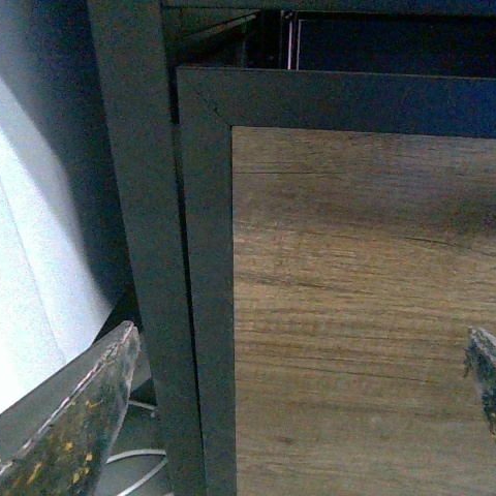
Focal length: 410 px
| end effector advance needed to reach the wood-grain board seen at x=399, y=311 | 15.4 cm |
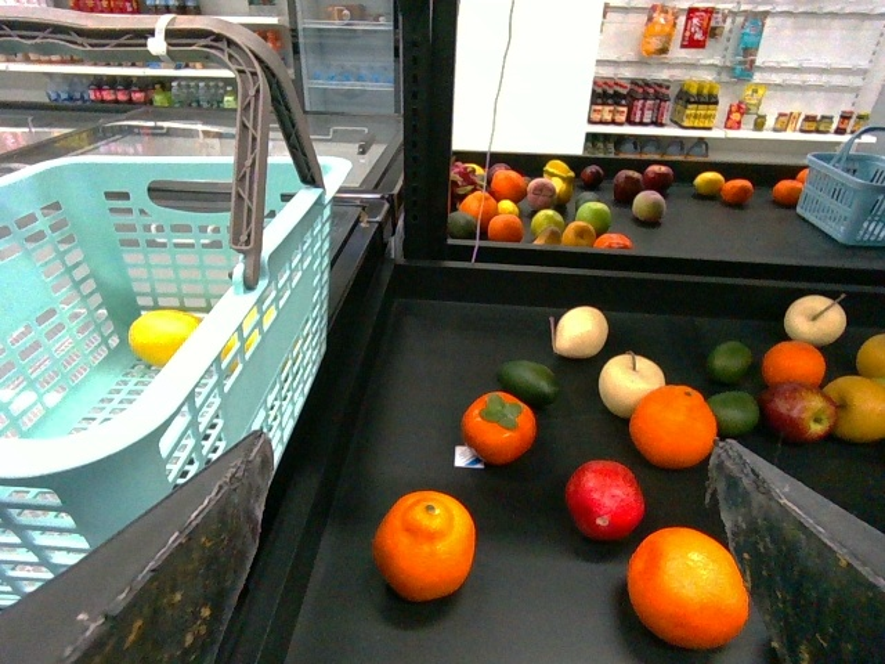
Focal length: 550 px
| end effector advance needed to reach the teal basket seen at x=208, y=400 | 14.2 cm |
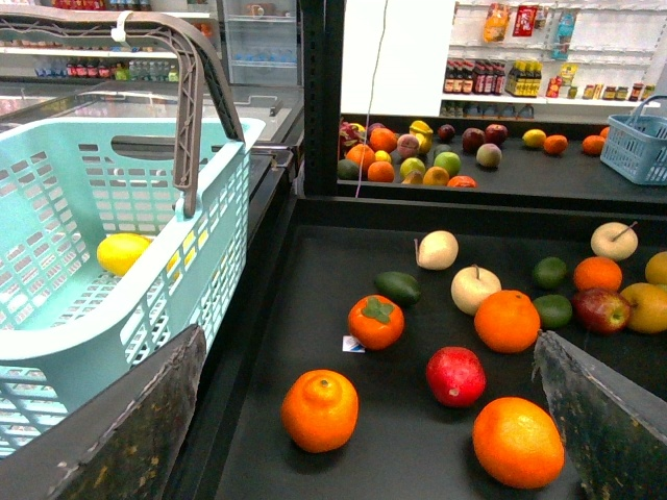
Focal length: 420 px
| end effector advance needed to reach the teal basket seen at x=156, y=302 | 14.1 cm |
